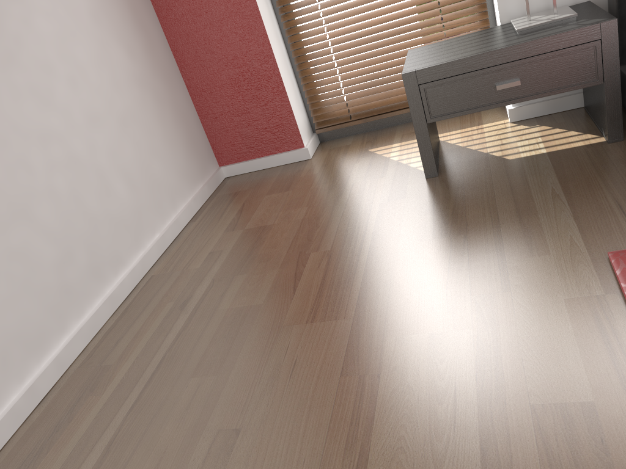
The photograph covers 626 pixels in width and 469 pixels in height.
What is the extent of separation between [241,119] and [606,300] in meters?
1.98

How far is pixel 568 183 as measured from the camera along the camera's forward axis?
177 cm

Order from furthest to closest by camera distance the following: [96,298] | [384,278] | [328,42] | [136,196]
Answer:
[328,42]
[136,196]
[96,298]
[384,278]

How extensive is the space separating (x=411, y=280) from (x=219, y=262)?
2.64ft

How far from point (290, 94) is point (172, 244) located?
96 cm

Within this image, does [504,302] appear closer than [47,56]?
Yes

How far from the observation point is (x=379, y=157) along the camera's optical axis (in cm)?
251

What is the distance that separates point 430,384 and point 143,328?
1.01 m

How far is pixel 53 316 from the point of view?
1.72m

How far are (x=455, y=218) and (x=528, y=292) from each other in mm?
481

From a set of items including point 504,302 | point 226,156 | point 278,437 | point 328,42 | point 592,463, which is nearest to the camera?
point 592,463

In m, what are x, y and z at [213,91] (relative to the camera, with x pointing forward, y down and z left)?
(2.73, -0.72, 0.50)

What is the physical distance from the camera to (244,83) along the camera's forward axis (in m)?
2.67

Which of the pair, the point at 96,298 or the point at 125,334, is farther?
the point at 96,298

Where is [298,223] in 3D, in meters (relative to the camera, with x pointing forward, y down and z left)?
(2.15, -0.04, 0.06)

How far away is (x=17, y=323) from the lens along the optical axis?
1.60m

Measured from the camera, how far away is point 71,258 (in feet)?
6.02

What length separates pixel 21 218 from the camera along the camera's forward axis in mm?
1667

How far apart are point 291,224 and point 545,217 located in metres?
0.94

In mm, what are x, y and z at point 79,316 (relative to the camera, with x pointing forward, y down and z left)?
(1827, 277, 786)

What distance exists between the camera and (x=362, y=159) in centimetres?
255

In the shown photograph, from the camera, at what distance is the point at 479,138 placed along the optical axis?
2336 millimetres

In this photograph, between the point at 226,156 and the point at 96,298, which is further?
the point at 226,156
